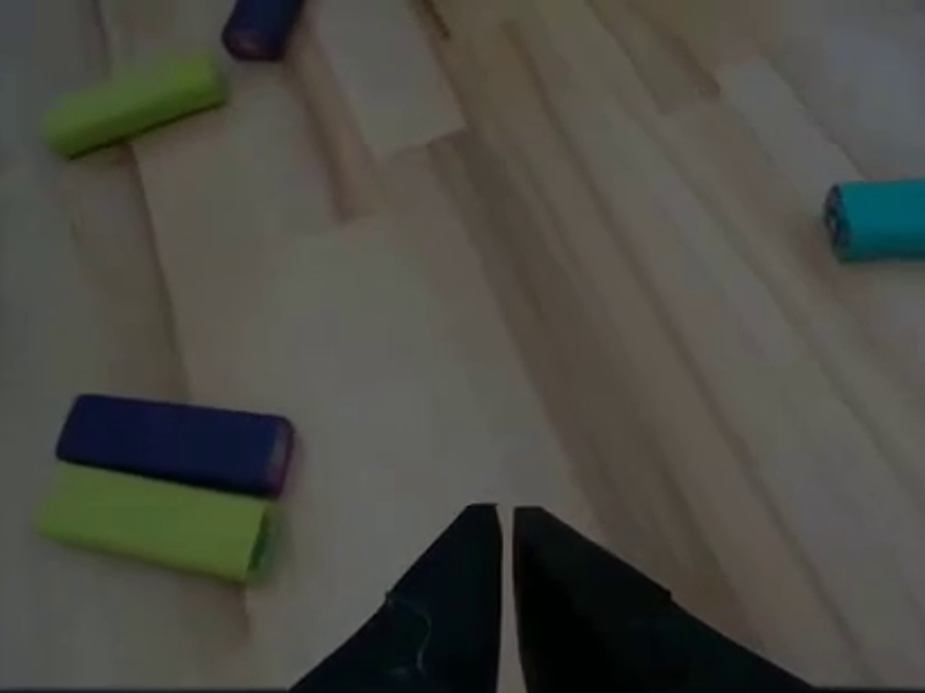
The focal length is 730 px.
In a mirrored, selfie-style preview of this shot, which way from the teal oblong plastic block near [919, 217] is the yellow-green block near [163, 522]: left or right? Return JSON.
=> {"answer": "right"}
If the column index for the yellow-green block near [163, 522] were accidentally copied from the teal oblong plastic block near [919, 217], would it be too small or too large, with columns numbered left to right? Return JSON.
=> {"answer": "too large"}
Cropping in from just one edge, from which edge, bottom or top, would the yellow-green block near [163, 522] survive longer than the teal oblong plastic block near [919, 217]? Return JSON.
=> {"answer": "top"}
